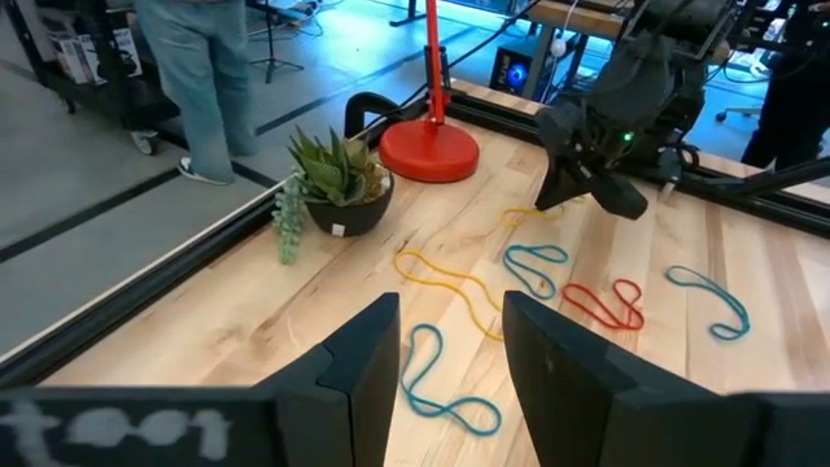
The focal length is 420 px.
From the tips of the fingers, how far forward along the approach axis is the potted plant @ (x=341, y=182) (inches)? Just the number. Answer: 12.3
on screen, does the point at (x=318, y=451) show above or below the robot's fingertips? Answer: Below.
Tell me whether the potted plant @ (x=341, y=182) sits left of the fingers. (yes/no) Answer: Yes.
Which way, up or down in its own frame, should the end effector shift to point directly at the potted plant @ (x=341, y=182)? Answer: down
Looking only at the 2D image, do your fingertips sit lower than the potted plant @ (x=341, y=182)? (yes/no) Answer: Yes.
